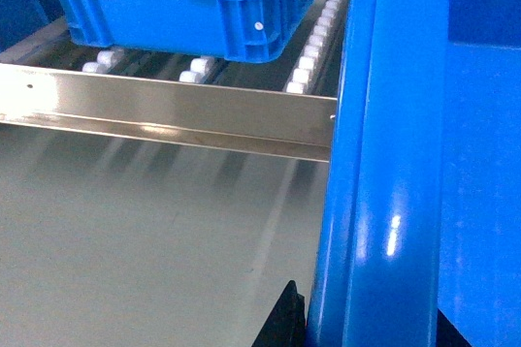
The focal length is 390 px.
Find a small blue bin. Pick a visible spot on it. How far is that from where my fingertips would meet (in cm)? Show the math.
Where the fingertips would meet: pixel (350, 295), depth ≈ 10.0 cm
Small blue bin: pixel (231, 13), depth ≈ 49.7 cm
Forward = object depth − fingertip depth = 49.7 − 10.0 = 39.7 cm
Right of the fingertips ≈ -11.8 cm
Down from the fingertips ≈ -27.1 cm
Straight-line distance = √(forward² + right² + down²) = √(39.7² + (-11.8)² + (-27.1)²) = 49.5 cm
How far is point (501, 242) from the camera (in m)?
0.225
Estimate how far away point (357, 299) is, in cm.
6.7
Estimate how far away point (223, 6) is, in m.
0.498
